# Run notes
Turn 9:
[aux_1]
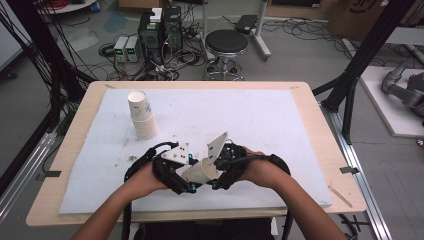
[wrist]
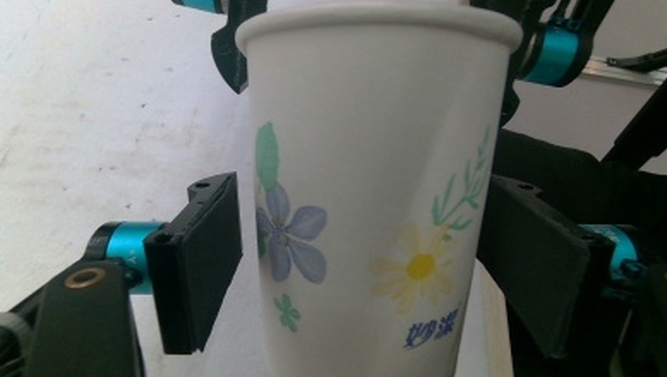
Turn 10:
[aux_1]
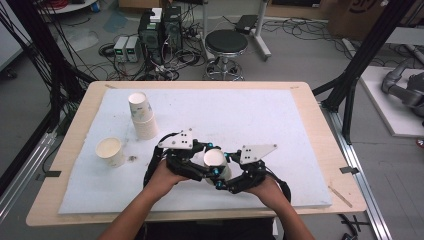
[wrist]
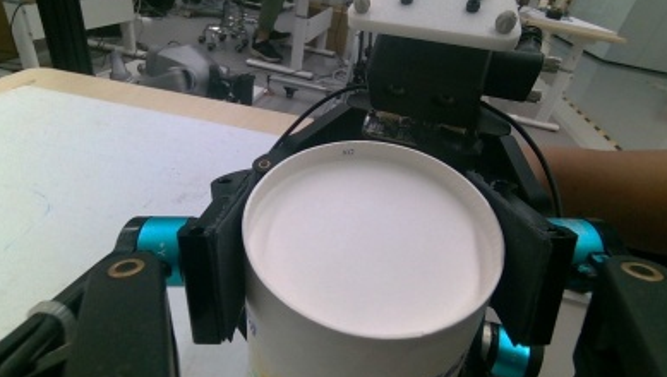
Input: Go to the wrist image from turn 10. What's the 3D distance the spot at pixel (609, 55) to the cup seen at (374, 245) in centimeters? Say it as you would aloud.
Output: Five hundred sixty-eight centimetres.
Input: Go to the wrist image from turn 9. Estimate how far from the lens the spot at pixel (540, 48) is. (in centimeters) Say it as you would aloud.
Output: Ten centimetres.
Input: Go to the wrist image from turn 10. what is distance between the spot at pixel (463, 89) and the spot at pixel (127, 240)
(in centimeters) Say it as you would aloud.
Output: Eleven centimetres.
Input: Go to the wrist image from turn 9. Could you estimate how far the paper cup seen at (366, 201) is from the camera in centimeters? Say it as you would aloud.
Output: Seven centimetres.
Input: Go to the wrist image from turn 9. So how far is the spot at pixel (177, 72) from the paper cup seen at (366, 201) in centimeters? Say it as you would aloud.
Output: Twenty-two centimetres.
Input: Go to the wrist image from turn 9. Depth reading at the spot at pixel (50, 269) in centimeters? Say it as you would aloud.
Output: Seventeen centimetres.
